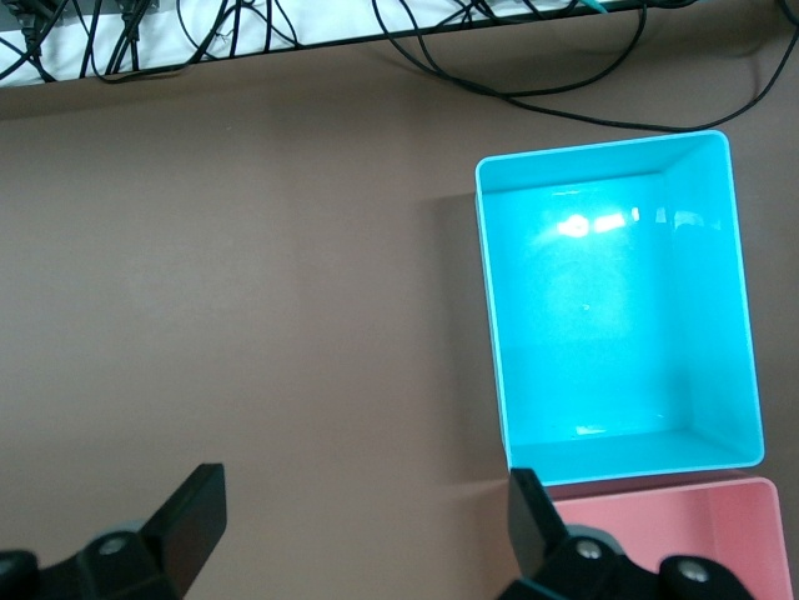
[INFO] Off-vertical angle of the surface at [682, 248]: 7°
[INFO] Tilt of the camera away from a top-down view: 4°
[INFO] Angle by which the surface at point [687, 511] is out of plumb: 89°
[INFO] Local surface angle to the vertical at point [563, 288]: 90°
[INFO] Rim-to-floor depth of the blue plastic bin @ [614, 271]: 3.9 inches
